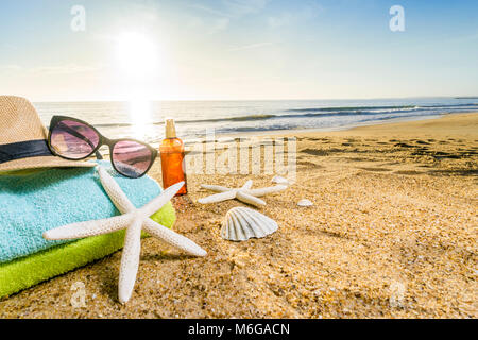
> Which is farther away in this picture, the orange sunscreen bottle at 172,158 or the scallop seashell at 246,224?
The orange sunscreen bottle is more distant.
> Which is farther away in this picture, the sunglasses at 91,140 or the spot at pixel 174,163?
The spot at pixel 174,163 is more distant.
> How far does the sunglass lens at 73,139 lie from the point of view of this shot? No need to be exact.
15 in or so.
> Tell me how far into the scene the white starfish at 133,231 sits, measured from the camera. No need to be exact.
The camera is 14 in from the white starfish at 133,231.
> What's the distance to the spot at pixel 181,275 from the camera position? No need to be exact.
I'd estimate 14 in.
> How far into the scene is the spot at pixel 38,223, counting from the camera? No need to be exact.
13 in.
